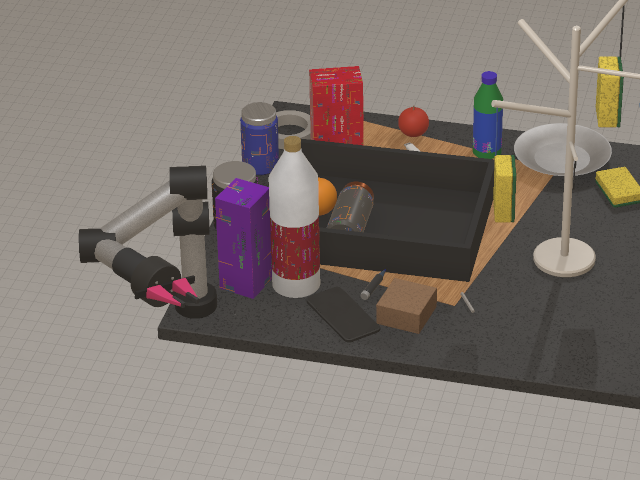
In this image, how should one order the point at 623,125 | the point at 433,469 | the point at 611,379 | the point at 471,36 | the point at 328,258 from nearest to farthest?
the point at 611,379 → the point at 328,258 → the point at 433,469 → the point at 623,125 → the point at 471,36

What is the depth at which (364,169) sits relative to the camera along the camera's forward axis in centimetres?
452.9

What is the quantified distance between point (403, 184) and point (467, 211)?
0.153m

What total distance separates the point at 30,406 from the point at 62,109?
1.256m

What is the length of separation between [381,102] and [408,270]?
6.602ft

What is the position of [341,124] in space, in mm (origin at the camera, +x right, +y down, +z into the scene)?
(42, -225, 4545)

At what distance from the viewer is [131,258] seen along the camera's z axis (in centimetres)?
394.0

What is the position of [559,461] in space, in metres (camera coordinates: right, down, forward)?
(0.517, 0.478, 5.038)

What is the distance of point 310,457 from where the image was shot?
5.062 m

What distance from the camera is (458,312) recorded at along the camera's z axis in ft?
13.762

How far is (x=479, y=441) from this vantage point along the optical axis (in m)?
5.097

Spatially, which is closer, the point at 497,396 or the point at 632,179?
the point at 632,179

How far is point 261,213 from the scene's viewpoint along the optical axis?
4.171m

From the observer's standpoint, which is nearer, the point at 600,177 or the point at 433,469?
the point at 600,177

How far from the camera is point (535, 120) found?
616.4 cm

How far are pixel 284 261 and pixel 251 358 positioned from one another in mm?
1180

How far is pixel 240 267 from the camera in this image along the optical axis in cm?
421.1

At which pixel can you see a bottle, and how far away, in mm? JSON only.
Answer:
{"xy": [294, 223], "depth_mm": 4145}
